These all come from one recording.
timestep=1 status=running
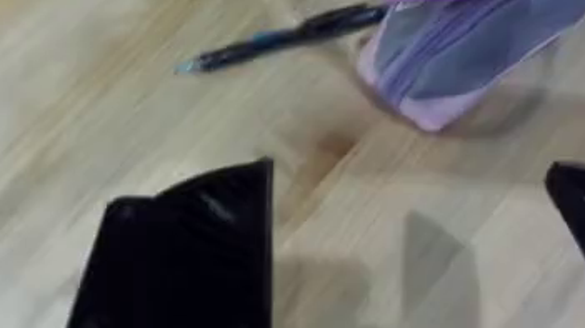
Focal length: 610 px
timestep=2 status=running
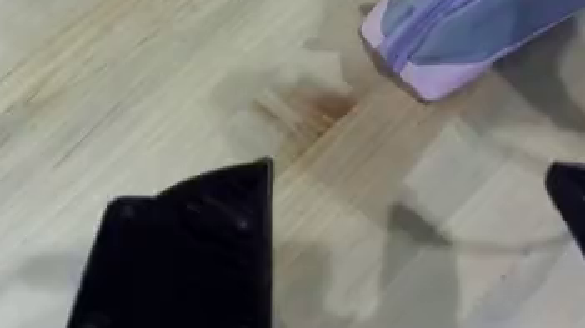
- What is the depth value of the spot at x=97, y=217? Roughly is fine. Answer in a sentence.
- It's about 35 centimeters away.
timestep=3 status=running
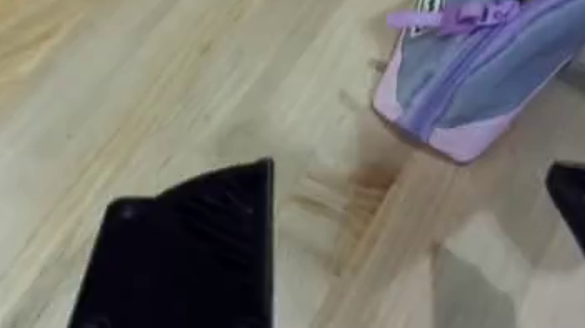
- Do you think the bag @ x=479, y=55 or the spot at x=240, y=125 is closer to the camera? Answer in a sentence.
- It's the bag @ x=479, y=55.
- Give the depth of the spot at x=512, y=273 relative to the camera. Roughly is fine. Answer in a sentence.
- The spot at x=512, y=273 sits about 34 centimeters away.
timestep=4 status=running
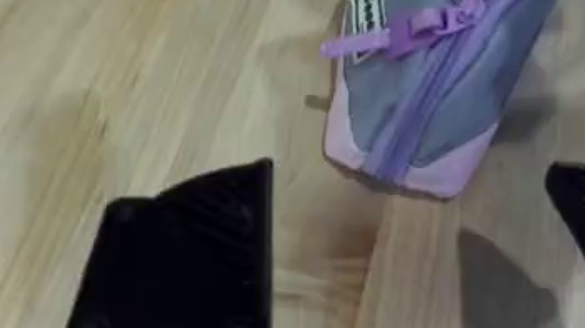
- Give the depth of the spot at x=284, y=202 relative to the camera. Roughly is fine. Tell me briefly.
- Somewhere near 29 centimeters.
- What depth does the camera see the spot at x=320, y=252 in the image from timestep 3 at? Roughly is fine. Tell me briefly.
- Estimated at 34 centimeters.
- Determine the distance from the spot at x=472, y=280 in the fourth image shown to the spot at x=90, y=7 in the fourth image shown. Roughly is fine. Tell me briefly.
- About 25 centimeters apart.
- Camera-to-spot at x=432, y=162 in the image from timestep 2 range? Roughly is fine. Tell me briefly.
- About 39 centimeters.
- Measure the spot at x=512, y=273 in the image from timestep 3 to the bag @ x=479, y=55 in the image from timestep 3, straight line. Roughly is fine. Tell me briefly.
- roughly 12 centimeters
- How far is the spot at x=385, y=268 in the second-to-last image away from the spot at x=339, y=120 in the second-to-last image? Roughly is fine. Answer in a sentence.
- They're about 9 centimeters apart.
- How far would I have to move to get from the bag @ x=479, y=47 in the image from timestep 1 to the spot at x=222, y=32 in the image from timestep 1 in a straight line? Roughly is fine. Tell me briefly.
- Looks like 16 centimeters.
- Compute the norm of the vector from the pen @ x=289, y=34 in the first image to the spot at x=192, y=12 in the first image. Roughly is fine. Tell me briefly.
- approx 7 centimeters
